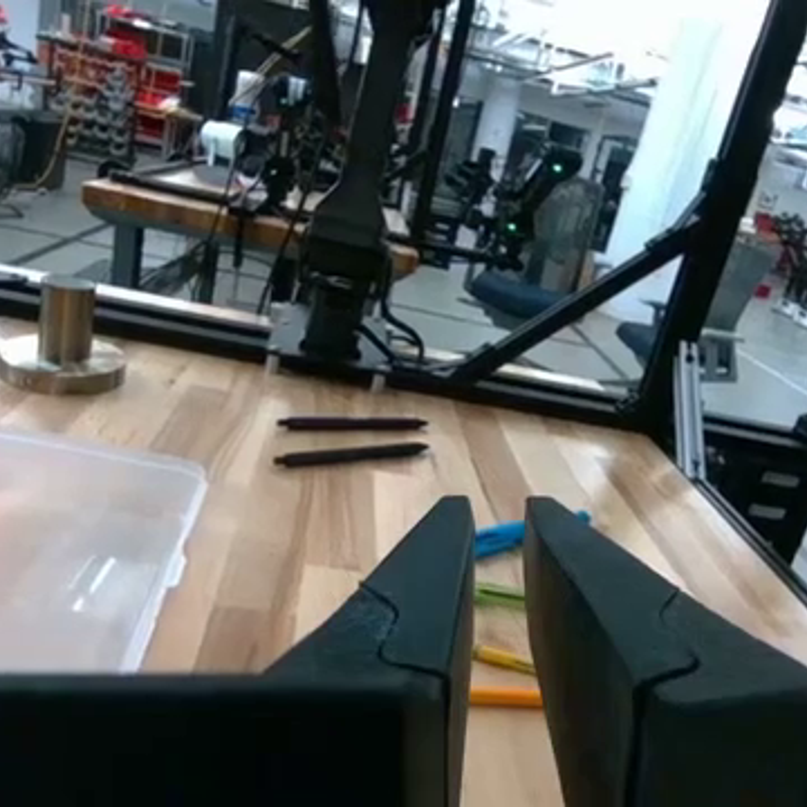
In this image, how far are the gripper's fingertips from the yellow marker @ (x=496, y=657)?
29.9 cm from the fingertips.
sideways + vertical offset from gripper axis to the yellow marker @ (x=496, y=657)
It's 1.9 cm right and 20.0 cm down.
